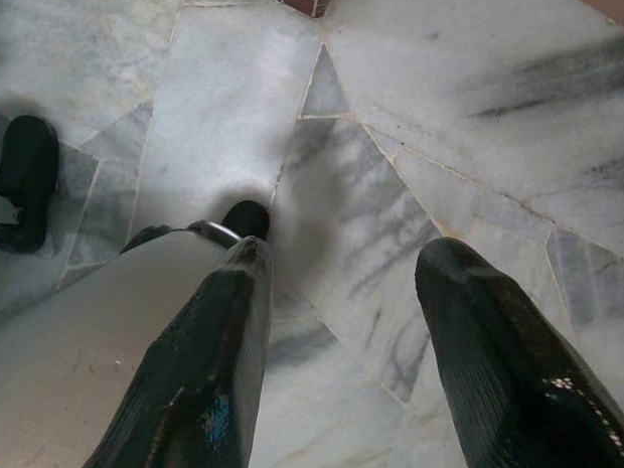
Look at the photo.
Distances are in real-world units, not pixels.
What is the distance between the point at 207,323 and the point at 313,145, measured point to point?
Somewhere around 0.584 metres.

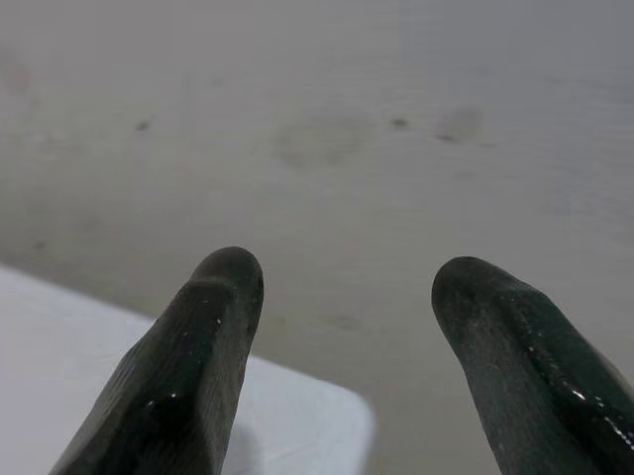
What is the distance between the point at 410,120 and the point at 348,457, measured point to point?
Somewhere around 0.223 metres.

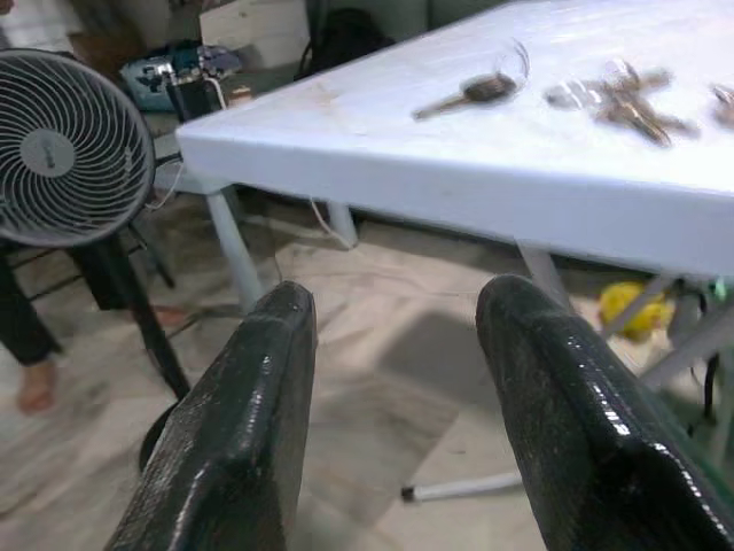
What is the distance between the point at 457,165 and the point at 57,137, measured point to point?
Somewhere around 0.613 metres.

